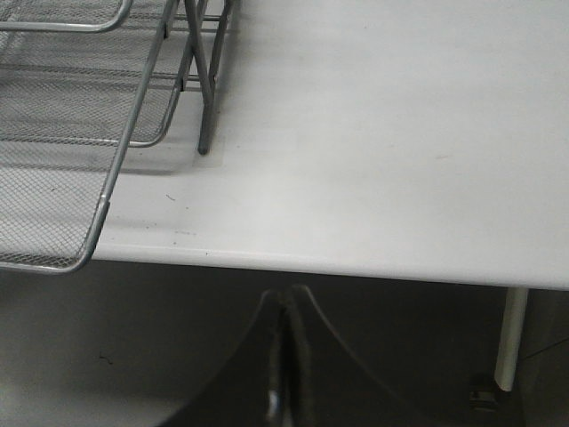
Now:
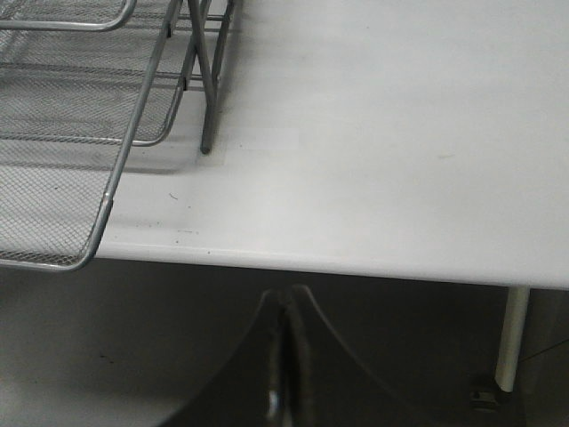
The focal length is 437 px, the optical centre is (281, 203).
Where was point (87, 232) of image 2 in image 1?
[84, 234]
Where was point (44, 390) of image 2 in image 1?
[42, 391]
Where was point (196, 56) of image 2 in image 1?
[193, 57]
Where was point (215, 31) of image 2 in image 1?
[212, 32]
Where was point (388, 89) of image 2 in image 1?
[386, 89]
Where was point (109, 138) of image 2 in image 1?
[106, 139]
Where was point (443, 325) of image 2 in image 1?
[442, 324]
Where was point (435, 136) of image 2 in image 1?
[433, 136]
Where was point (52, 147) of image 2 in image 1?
[49, 148]
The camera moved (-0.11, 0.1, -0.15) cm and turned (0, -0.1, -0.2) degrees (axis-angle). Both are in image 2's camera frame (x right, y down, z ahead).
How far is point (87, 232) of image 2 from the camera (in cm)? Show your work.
Match in image 1: (84, 234)
Lens distortion: small
With the camera's turn undone = (84, 234) rotated by (0, 0.1, 0.2) degrees = (85, 233)
Parallax in x = 85 - 87 = -2 px, too small to triangulate
Depth by eye ≈ 41.6 cm
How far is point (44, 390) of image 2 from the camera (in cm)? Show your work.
Match in image 1: (42, 391)
Lens distortion: small
With the camera's turn undone = (42, 391) rotated by (0, 0.1, 0.2) degrees = (42, 390)
Parallax in x = 42 - 44 = -2 px, too small to triangulate
Depth by eye ≈ 103.0 cm
